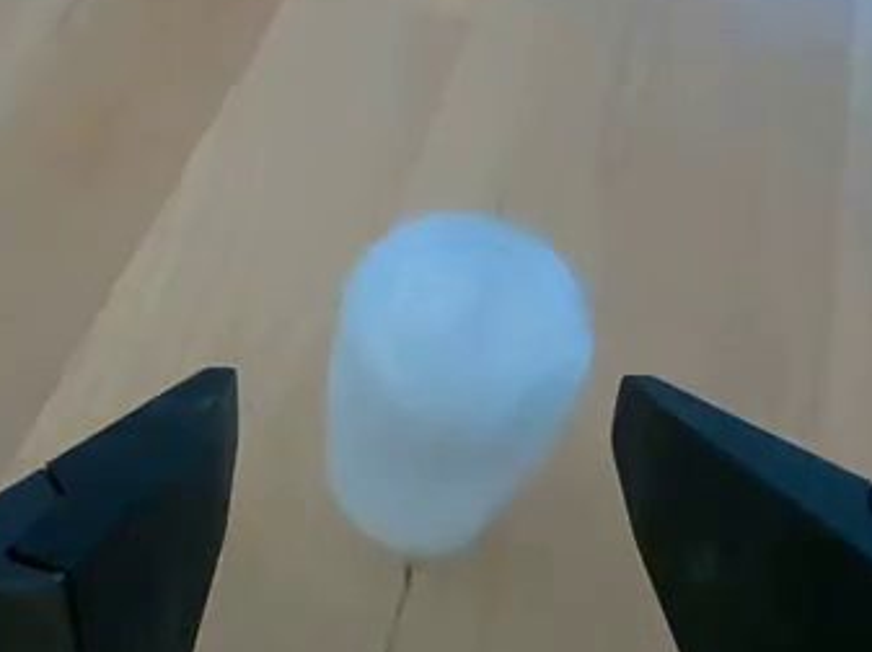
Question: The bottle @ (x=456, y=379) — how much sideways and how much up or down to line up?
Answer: 0.003 meters to the right and 0.006 meters up

